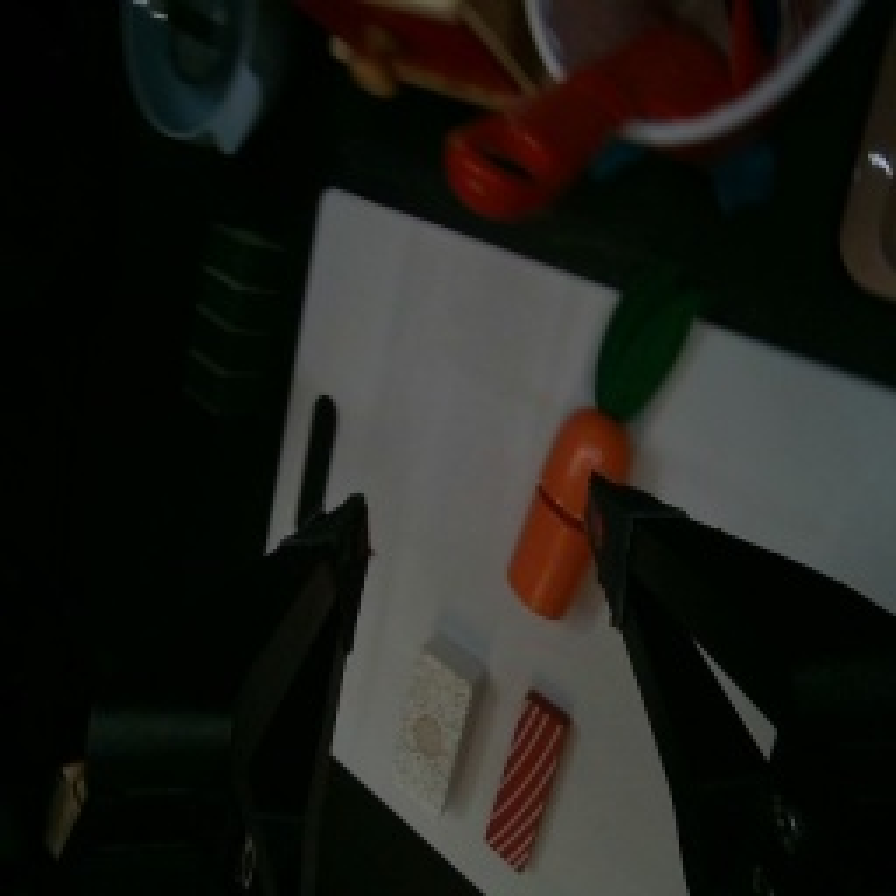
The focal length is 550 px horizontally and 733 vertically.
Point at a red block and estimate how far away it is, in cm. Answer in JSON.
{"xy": [530, 778], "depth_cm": 29.9}
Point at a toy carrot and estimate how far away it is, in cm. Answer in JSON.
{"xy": [561, 512], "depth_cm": 25.9}
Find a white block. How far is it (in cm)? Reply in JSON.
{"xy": [439, 701], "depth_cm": 31.2}
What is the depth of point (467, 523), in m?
0.320
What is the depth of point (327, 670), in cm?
11.5
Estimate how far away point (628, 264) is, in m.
0.275
